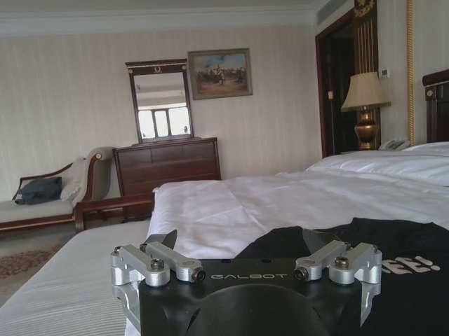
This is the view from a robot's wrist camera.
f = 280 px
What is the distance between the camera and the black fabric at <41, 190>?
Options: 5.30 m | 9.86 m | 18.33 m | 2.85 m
2.85 m
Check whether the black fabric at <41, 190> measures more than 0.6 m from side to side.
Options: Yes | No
No
